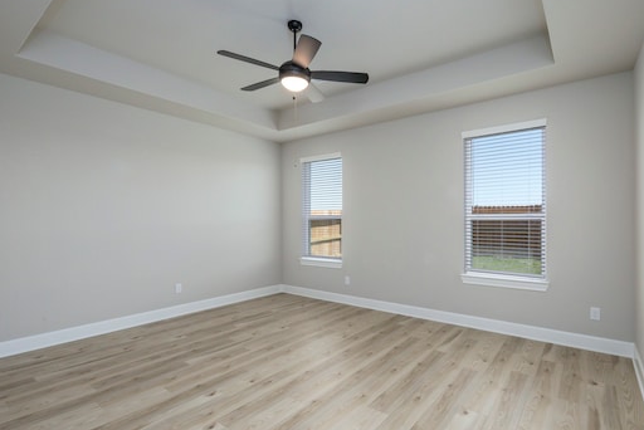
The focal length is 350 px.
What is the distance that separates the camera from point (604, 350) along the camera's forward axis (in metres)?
3.36

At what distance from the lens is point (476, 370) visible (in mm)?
2980

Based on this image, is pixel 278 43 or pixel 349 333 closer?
pixel 278 43

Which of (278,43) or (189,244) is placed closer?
(278,43)

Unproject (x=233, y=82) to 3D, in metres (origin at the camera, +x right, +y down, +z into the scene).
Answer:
(-1.08, -1.61, 4.24)

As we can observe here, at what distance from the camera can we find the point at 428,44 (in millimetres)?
3412

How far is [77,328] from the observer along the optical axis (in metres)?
3.69

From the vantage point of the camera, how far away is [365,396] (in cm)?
254

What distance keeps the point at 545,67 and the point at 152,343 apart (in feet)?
15.2

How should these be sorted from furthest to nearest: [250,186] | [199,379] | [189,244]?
[250,186]
[189,244]
[199,379]

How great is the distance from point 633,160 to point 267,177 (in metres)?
4.60

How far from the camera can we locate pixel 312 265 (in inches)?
226

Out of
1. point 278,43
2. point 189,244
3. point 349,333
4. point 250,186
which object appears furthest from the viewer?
point 250,186

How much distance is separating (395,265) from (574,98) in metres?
2.68

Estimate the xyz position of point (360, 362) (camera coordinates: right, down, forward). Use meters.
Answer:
(0.34, 1.32, 3.14)

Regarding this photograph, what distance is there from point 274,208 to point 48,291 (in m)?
3.36

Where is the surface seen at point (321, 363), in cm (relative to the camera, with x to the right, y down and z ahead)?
(-1, 132, 311)

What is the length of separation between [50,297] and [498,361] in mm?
4401

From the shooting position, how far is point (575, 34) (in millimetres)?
2694

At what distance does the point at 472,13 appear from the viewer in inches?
115

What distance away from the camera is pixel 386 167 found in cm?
488

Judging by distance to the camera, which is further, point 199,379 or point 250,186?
point 250,186

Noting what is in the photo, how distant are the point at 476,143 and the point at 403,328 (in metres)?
2.34
